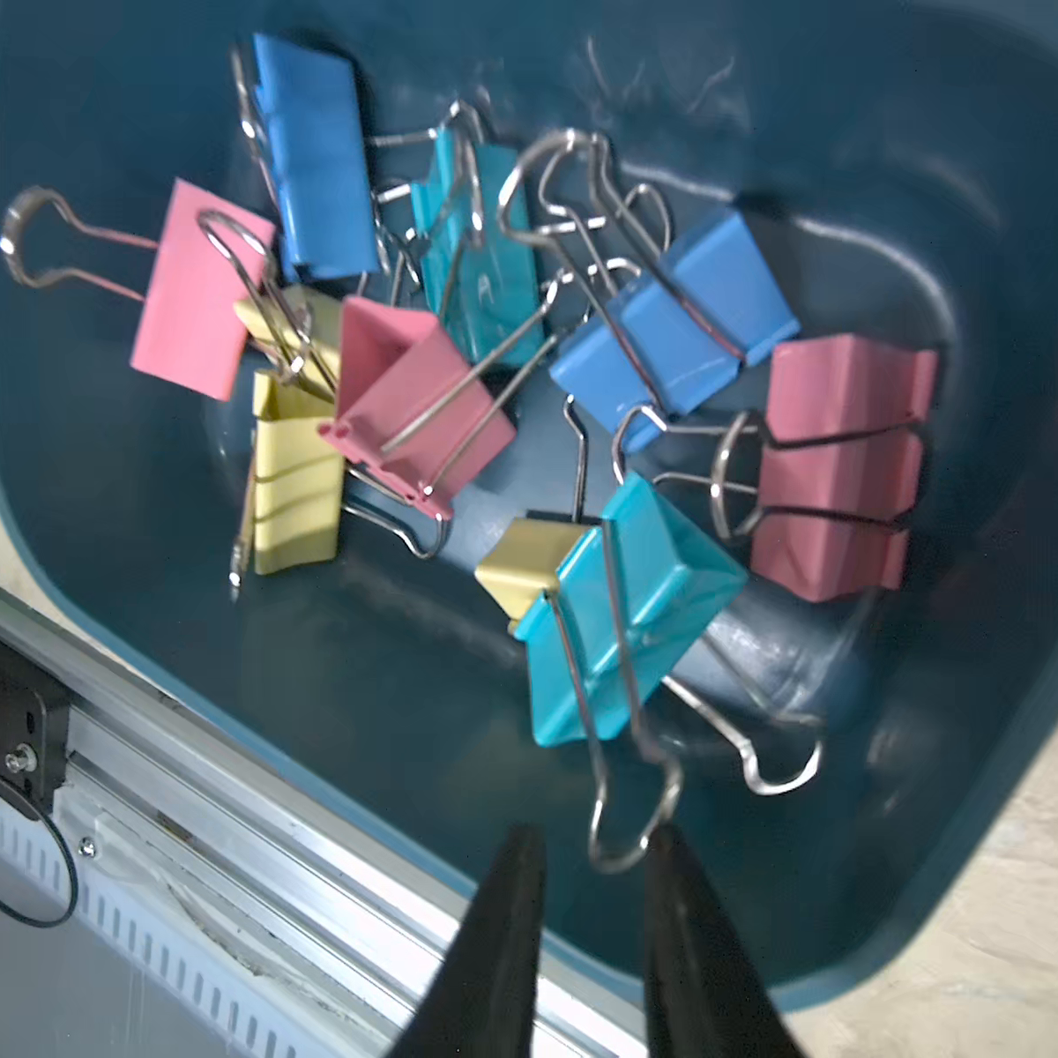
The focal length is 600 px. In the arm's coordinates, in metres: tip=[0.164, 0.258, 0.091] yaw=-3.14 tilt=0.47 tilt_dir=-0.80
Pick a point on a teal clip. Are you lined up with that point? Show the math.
Teal clip: pixel (634, 610)
Spot straight below the gripper: (688, 680)
Offset right in the image ≈ -0.004 m
Offset up in the image ≈ 0.029 m
Image right, in the arm's axes = (cos(yaw), sin(yaw)) = (cos(-3.14), sin(-3.14)) = (-1.000, -0.002)
Image up, in the arm's axes = (-sin(yaw), cos(yaw)) = (0.002, -1.000)
Move = offset right * image right + offset up * image up = -0.004 * (-1.000, -0.002) + 0.029 * (0.002, -1.000) = (0.004, -0.029) m
Target = tip + move = (0.164, 0.258) + (0.004, -0.029) = (0.168, 0.229) m
Distance to move = sqrt(0.004^2 + (-0.029)^2) = 0.029 m
Lined up (within 0.02 m)? 0.029 >= 0.02, so no
